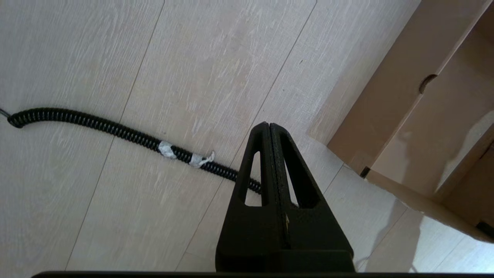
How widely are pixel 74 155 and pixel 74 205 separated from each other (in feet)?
0.346

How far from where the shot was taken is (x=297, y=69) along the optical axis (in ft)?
1.372

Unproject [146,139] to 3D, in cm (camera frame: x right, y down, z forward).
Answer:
(-17.1, -0.6, 42.9)

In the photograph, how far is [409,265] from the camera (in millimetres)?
585

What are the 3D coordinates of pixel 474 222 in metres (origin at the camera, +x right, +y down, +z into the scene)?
(0.446, 0.155, 0.472)

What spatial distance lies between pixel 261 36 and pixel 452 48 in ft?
0.845

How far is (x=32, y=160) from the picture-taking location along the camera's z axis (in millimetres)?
423

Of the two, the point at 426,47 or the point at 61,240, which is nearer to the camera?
the point at 426,47

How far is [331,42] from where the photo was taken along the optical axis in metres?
0.409

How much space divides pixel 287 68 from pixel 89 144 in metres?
0.362

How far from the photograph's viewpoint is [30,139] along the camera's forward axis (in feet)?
1.350

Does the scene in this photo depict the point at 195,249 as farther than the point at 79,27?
Yes

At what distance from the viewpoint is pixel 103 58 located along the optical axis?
38.4 cm

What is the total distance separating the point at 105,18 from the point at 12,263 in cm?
50.0

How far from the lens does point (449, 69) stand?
17.17 inches

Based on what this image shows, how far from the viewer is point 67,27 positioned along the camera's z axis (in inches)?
14.44

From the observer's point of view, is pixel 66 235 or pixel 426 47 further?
pixel 66 235
